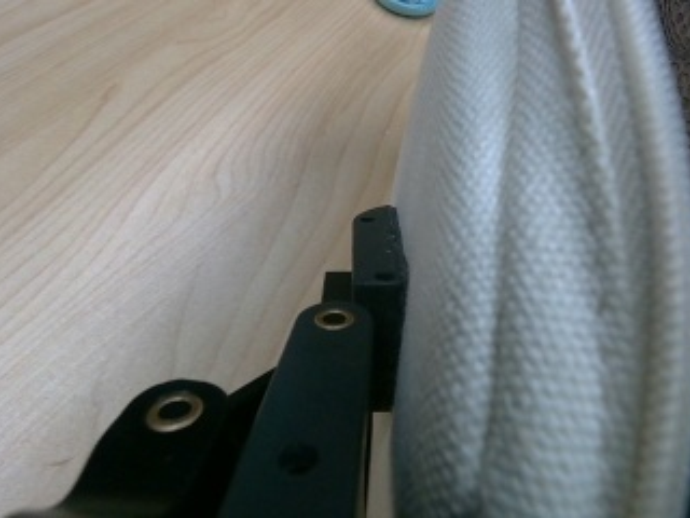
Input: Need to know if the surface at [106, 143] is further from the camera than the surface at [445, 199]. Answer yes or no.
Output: yes
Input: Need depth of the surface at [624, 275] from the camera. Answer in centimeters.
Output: 6.0 centimeters
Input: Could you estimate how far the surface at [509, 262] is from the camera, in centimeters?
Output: 6.6 centimeters
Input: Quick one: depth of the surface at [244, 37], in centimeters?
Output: 27.1 centimeters
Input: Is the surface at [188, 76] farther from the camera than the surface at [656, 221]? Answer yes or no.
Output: yes
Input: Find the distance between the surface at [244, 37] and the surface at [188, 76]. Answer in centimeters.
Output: 4.5 centimeters
